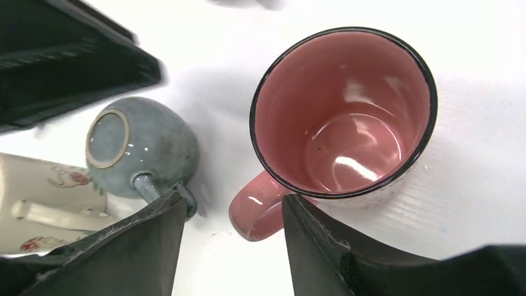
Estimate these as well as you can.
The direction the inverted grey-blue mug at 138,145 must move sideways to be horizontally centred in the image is right.
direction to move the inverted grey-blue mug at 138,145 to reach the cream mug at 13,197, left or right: left
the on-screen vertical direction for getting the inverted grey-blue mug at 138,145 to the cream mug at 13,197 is down
